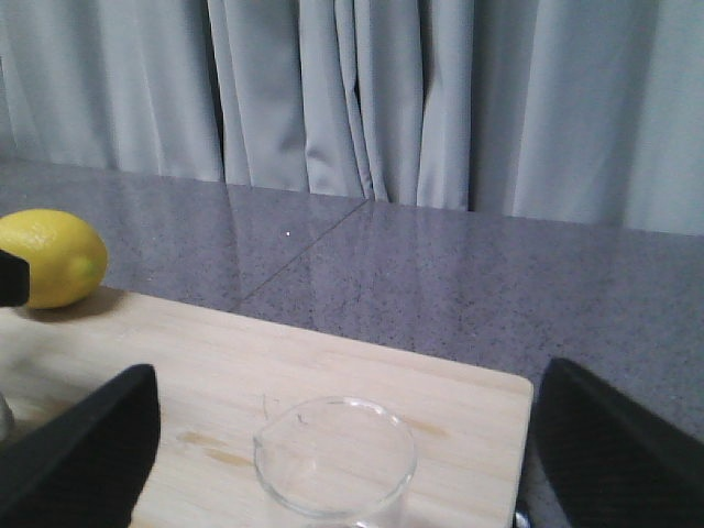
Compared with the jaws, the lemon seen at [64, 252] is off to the left.
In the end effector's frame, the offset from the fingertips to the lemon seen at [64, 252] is 7.0 inches to the left, 1.9 inches down and 8.6 inches forward.
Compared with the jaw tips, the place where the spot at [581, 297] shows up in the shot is higher.
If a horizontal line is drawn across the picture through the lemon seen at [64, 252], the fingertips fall below it.
